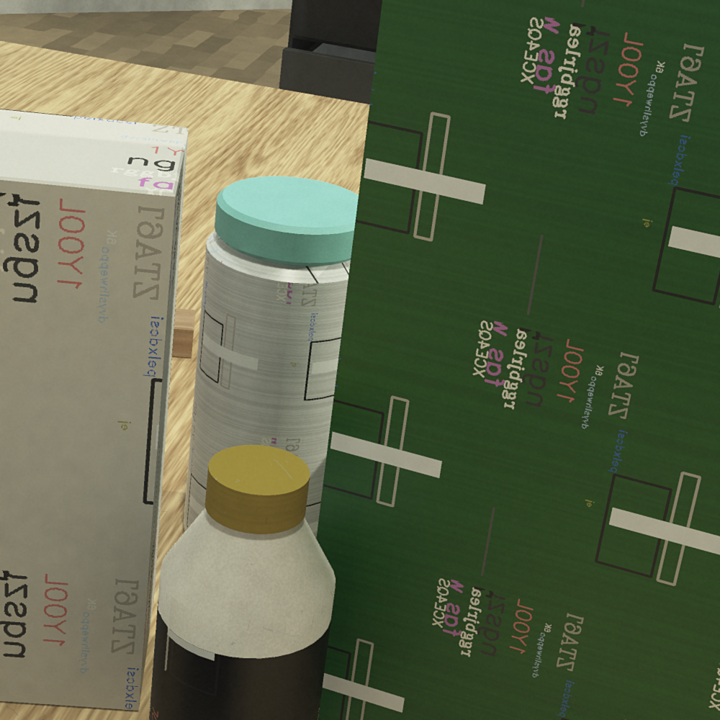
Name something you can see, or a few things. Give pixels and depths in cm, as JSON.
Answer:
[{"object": "bottle", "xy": [245, 598], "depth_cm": 45.6}]

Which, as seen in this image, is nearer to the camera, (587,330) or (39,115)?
(587,330)

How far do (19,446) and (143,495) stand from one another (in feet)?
0.139

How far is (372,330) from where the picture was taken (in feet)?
1.557

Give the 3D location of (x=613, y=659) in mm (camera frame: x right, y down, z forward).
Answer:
(78, 92, 488)

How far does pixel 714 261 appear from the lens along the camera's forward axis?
0.432m

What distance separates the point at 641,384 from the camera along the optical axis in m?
0.452

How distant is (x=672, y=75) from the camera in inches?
16.42

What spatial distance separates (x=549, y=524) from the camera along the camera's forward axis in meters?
0.479

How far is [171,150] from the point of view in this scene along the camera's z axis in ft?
1.643

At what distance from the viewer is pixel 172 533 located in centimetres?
65.1

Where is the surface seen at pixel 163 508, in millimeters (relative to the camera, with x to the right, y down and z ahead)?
(-83, 63, 667)

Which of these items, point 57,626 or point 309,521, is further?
point 309,521

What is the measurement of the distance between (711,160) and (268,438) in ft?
0.766

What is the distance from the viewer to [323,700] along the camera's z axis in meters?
0.532

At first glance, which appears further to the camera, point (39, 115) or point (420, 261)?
point (39, 115)

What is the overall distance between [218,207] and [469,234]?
0.157m

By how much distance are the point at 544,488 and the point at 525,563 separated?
27mm
